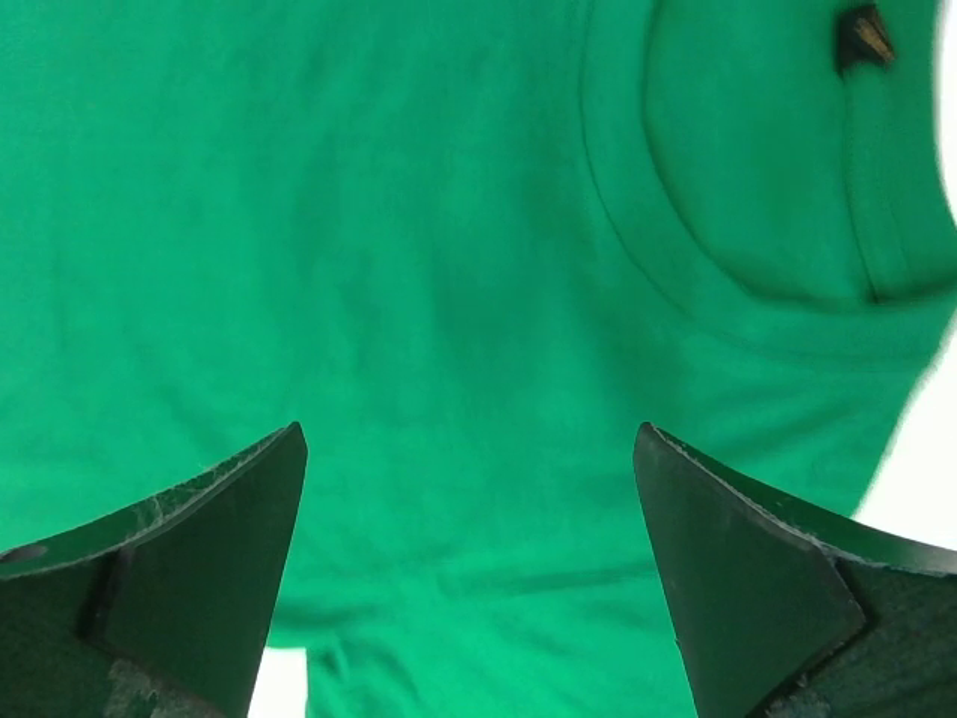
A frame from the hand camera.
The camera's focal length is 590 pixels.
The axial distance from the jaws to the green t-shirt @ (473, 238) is 80 mm.
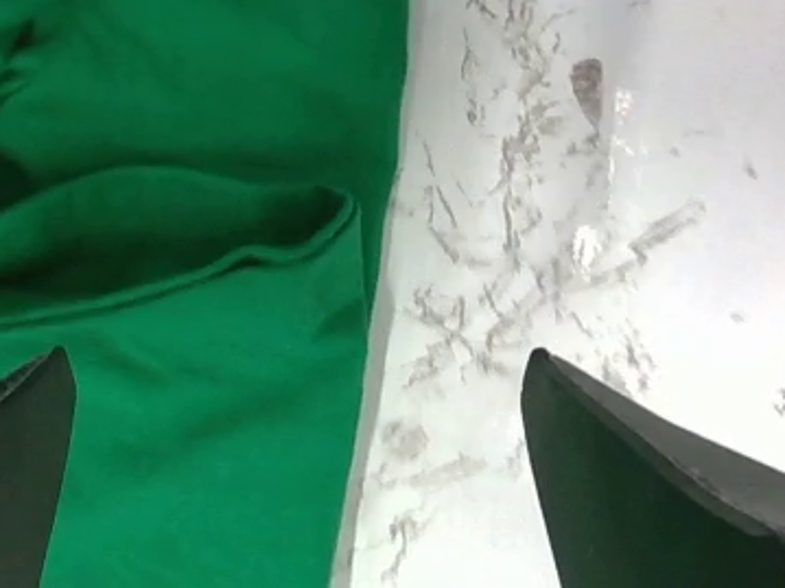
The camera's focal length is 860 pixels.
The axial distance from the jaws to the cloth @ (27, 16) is 86 mm.
